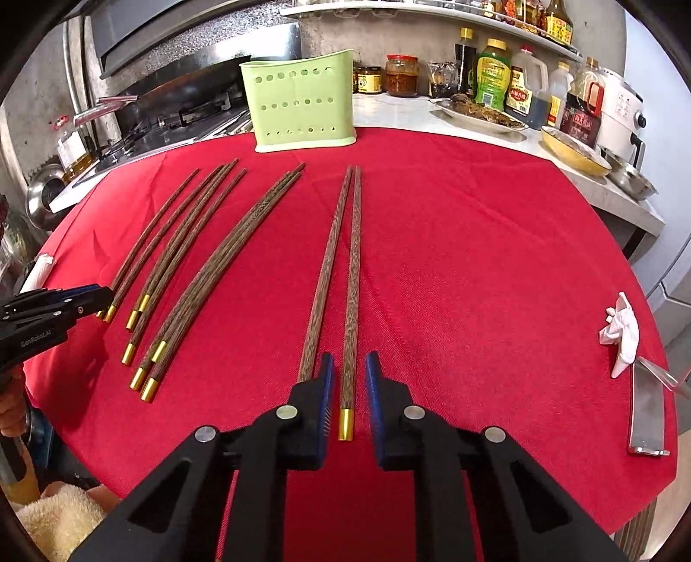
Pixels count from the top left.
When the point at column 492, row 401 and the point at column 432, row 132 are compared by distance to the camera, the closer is the point at column 492, row 401.
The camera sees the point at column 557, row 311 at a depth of 6 inches.
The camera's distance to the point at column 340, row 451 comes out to 4 inches.
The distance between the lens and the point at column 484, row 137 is 15 inches.
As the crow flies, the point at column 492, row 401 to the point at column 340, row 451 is 3 inches.
